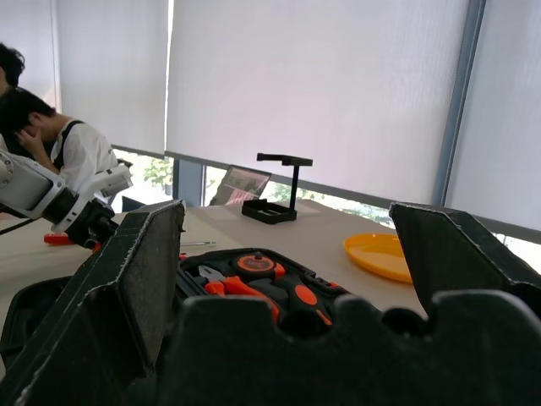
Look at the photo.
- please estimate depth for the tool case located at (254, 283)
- 38.0 centimeters
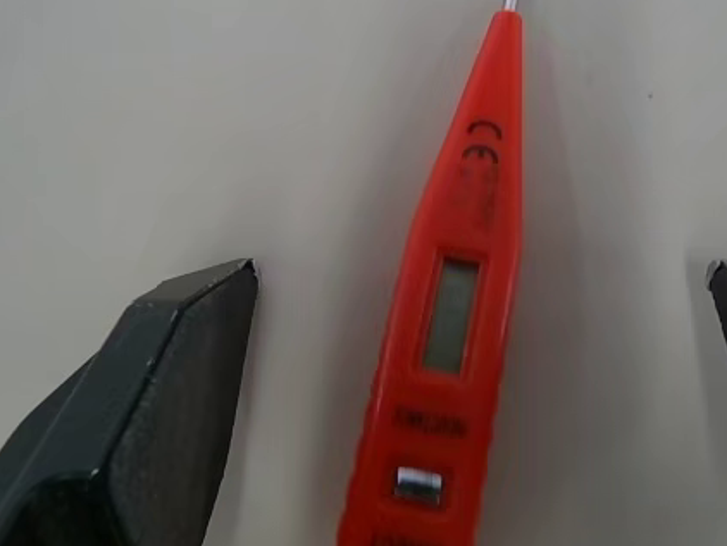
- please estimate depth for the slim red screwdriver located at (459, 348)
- 9.2 centimeters
